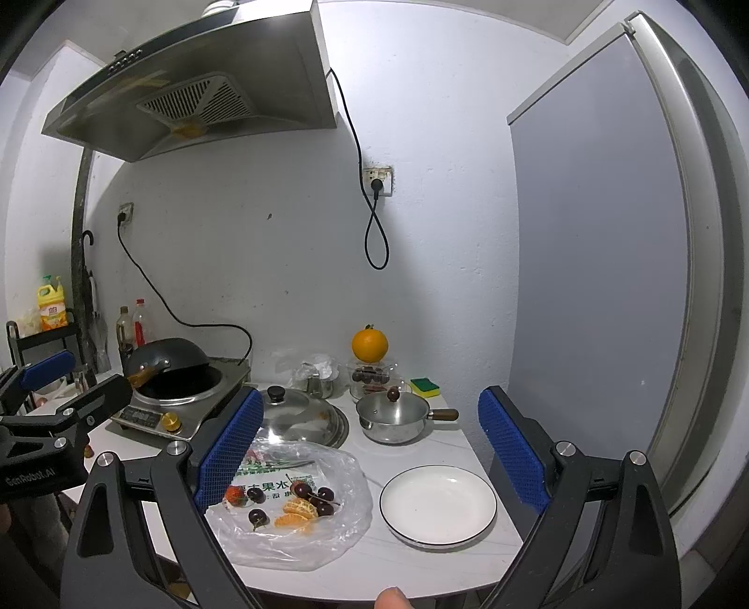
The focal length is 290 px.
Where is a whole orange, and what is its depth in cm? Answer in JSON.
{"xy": [370, 343], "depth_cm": 72.3}
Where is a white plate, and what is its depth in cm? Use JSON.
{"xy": [433, 506], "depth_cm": 37.5}
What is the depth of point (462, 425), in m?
0.927
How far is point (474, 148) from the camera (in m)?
0.804
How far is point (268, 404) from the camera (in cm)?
60.2
